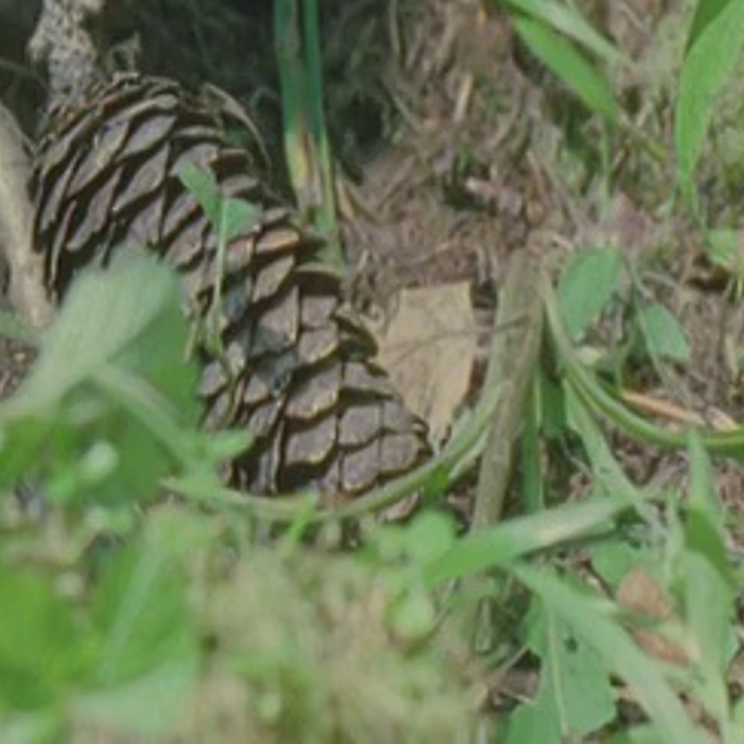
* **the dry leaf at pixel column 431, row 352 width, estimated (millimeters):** 20
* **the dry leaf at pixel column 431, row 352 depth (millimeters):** 758
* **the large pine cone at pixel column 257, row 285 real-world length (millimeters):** 103
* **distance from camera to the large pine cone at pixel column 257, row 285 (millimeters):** 721
